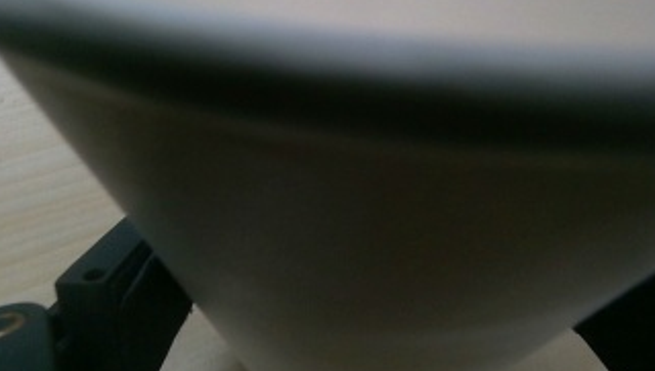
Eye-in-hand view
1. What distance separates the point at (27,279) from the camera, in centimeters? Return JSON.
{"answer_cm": 13.1}
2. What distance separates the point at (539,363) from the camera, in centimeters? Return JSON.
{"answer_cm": 11.7}
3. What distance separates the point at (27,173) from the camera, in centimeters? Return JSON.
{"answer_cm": 16.0}
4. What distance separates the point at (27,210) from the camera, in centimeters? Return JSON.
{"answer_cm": 14.8}
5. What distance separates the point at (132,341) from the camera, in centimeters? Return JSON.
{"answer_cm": 6.8}
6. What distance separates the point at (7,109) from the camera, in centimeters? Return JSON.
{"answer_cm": 18.3}
